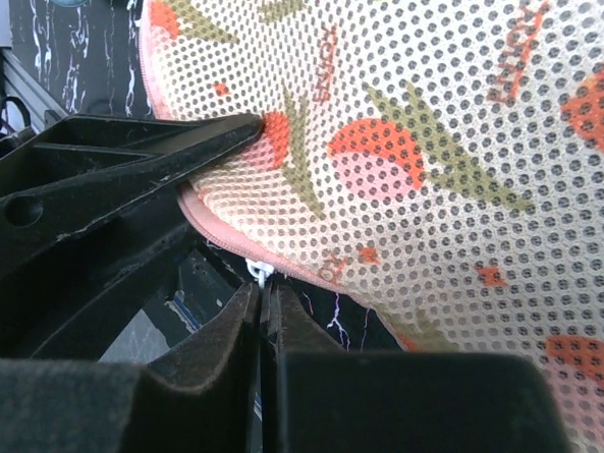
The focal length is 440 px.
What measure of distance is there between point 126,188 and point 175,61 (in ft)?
0.20

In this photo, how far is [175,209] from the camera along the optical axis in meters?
0.16

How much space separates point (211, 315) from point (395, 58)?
0.27 metres

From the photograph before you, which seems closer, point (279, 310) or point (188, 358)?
point (188, 358)

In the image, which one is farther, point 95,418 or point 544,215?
point 544,215

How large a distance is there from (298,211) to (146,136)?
7.0 centimetres

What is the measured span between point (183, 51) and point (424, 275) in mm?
119

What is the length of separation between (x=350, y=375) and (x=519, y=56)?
0.353 feet

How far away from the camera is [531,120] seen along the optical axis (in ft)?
0.35

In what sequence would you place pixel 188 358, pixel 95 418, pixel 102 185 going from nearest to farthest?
pixel 95 418 → pixel 188 358 → pixel 102 185

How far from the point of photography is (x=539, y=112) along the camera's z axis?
10.8cm

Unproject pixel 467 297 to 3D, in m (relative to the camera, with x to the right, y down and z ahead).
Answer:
(0.042, 0.018, 0.113)

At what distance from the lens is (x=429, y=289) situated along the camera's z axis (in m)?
0.12

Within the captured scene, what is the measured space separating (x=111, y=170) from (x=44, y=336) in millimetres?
55

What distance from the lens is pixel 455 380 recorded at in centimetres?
3.3

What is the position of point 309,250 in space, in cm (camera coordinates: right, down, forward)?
(0.2, 0.7, 12.8)

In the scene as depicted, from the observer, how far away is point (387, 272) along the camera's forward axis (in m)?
0.12

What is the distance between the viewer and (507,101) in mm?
112

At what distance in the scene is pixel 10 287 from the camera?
0.443 ft

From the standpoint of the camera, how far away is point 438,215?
0.12m

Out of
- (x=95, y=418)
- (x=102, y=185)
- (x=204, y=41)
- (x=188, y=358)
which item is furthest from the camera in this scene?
(x=204, y=41)

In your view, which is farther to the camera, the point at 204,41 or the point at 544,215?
the point at 204,41

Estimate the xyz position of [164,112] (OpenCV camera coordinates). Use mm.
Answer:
(-52, -43, 167)
